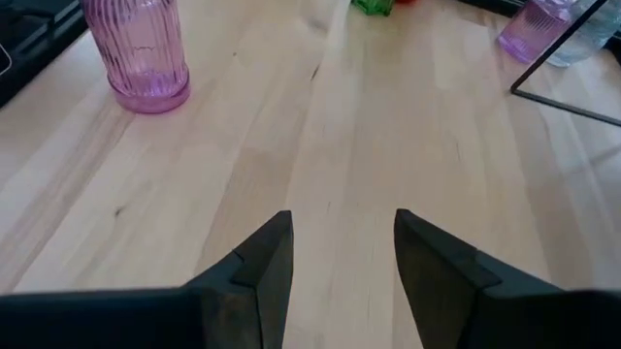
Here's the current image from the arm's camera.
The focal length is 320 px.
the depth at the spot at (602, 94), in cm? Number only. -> 45.0
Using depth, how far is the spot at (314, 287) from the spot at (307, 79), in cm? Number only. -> 21.6
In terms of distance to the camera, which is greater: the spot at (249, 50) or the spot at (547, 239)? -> spot at (249, 50)
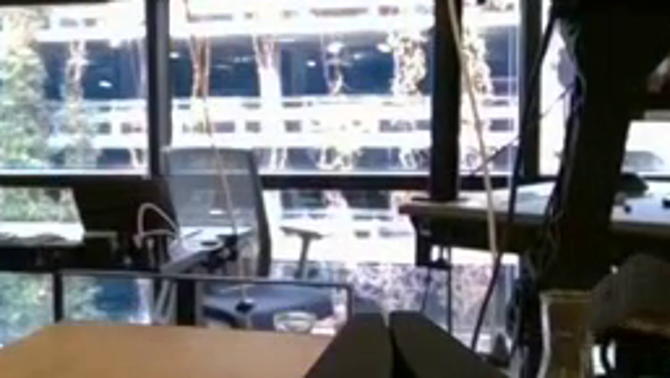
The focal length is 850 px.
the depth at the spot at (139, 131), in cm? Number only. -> 328.0
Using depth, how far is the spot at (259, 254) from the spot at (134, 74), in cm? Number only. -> 89.6
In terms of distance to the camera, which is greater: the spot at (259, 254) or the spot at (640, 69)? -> spot at (259, 254)
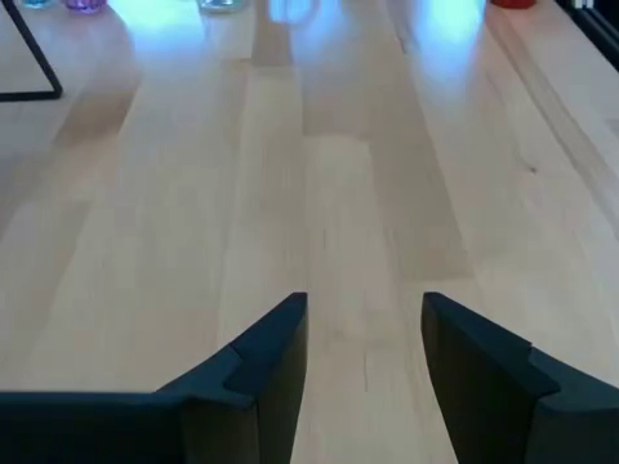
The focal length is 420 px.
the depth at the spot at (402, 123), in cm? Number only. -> 31.8
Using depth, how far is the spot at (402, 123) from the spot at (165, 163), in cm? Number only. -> 17.8
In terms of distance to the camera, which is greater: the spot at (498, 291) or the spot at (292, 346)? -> spot at (498, 291)
